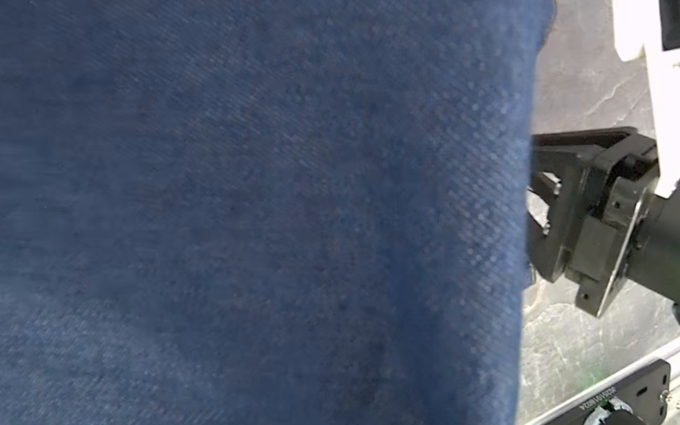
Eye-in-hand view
farther from lens, the spot at column 554, row 323 or the spot at column 614, row 273: The spot at column 554, row 323
farther from lens, the spot at column 580, row 333 or the spot at column 111, row 53: The spot at column 580, row 333
farther from lens, the spot at column 65, row 214 or the spot at column 663, row 154: The spot at column 663, row 154
the spot at column 559, row 167 distance from viewpoint: 209 mm
Distance (the spot at column 663, row 154, the spot at column 554, row 323): 201 mm
dist the spot at column 614, row 273 to the spot at column 111, row 53: 198 mm
